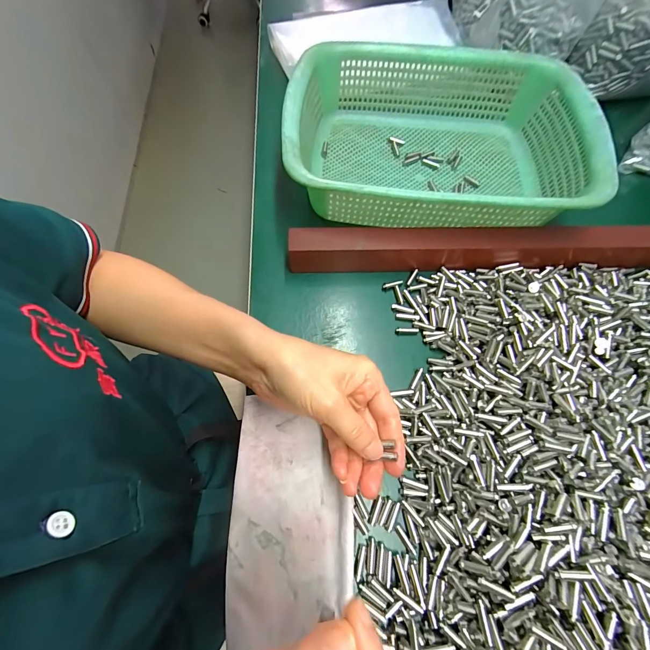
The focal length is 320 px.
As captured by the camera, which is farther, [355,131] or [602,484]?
[355,131]

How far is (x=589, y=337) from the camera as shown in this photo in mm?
269

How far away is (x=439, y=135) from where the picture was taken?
0.410 metres

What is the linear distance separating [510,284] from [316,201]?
0.662 feet

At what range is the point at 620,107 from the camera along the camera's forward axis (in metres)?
0.448

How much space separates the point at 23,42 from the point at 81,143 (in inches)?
12.58

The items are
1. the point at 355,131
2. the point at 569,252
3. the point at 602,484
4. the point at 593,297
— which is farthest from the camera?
the point at 355,131

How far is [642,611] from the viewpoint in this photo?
188 mm

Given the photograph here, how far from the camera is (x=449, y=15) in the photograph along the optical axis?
50.3cm

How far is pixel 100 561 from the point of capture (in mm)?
150

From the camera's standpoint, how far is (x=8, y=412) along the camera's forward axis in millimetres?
133

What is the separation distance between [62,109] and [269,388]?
5.368 ft

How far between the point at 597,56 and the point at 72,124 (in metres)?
1.649

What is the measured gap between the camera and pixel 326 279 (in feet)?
1.080

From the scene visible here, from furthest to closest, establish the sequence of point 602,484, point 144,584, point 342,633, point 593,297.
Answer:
point 593,297, point 602,484, point 144,584, point 342,633

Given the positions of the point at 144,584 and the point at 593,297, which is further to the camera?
the point at 593,297

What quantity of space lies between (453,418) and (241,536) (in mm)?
182

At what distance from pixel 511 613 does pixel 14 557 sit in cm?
25.8

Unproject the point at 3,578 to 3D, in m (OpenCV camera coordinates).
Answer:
(-0.112, 0.088, 0.112)

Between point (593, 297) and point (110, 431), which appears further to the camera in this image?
point (593, 297)

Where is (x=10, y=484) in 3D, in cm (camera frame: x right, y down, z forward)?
(-12.3, 6.2, 12.6)

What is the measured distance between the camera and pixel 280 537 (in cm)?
23.3

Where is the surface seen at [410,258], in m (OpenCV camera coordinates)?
(0.084, -0.065, 0.315)
